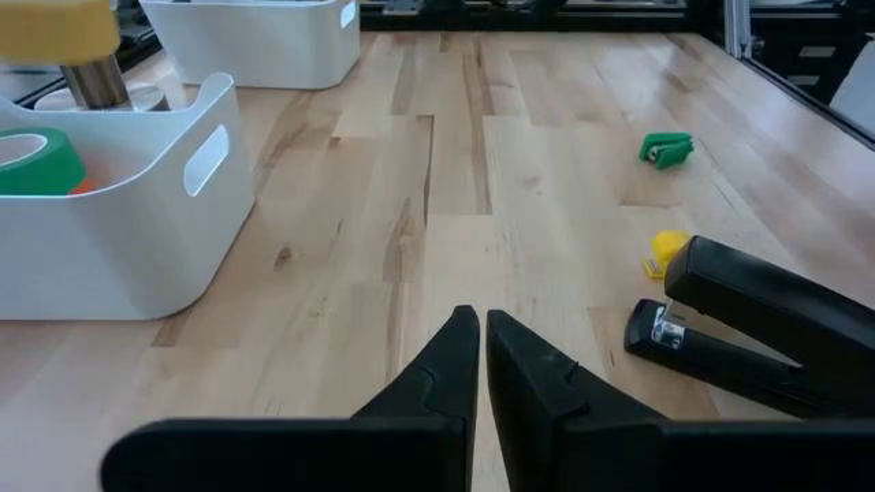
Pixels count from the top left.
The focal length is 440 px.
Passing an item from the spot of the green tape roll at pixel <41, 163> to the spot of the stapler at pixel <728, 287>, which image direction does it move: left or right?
right
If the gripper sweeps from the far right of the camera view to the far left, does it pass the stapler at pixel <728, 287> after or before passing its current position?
before
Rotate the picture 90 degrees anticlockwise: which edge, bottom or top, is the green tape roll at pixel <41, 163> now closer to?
bottom
